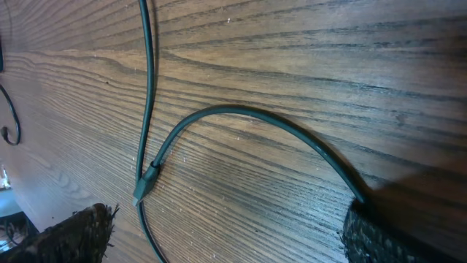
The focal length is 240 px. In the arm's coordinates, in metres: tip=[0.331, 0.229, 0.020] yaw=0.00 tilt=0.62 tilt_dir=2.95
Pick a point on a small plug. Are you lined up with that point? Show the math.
Small plug: at (147, 183)
Spot straight below the gripper: (266, 184)
Error right in the picture ~ -0.098 m
Error up in the picture ~ -0.032 m
Picture right, in the arm's axes = (cos(yaw), sin(yaw)) = (cos(0.00), sin(0.00)) = (1.000, 0.000)
Picture up, in the arm's axes = (-sin(yaw), cos(yaw)) = (0.000, 1.000)
Move = error right * picture right + error up * picture up = -0.098 * (1.000, 0.000) + (-0.032) * (0.000, 1.000) = (-0.098, -0.032) m
Target = tip + move = (0.331, 0.229) + (-0.098, -0.032) = (0.233, 0.197) m
Length of the move = sqrt((-0.098)**2 + (-0.032)**2) = 0.103 m
Lined up (within 0.02 m)? 0.103 >= 0.02, so no
